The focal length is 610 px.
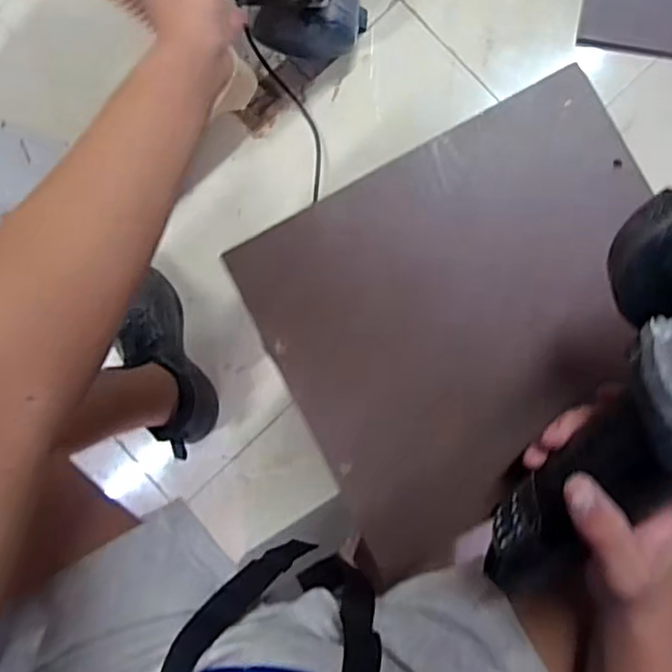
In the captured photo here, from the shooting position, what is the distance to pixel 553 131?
0.41 m

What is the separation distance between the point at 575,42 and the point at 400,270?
70.2 centimetres

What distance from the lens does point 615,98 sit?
2.842 ft

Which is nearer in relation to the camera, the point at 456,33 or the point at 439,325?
the point at 439,325

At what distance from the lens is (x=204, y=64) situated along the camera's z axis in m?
0.43

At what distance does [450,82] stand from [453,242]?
0.58 m

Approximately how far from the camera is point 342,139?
941 millimetres

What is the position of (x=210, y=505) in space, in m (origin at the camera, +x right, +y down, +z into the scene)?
(-0.180, 0.249, 1.030)

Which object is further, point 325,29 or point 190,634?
point 325,29

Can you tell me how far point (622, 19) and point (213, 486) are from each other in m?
0.96

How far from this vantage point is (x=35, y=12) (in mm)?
1016

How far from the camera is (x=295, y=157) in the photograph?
965 millimetres

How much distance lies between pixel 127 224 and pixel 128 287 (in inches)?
1.52

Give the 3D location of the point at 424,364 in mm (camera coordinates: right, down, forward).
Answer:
(64, 17, 430)

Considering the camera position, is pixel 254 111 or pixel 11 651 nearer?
pixel 11 651

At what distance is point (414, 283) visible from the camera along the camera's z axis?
0.42 meters

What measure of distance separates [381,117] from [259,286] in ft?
1.87

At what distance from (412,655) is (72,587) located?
266mm

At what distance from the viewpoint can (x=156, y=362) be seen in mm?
914

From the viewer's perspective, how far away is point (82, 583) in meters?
0.54

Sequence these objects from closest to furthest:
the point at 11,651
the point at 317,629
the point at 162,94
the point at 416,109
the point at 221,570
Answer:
1. the point at 162,94
2. the point at 11,651
3. the point at 317,629
4. the point at 221,570
5. the point at 416,109

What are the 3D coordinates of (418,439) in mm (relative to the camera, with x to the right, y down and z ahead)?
(62, 70, 446)

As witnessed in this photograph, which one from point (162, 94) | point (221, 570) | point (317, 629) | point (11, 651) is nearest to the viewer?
point (162, 94)
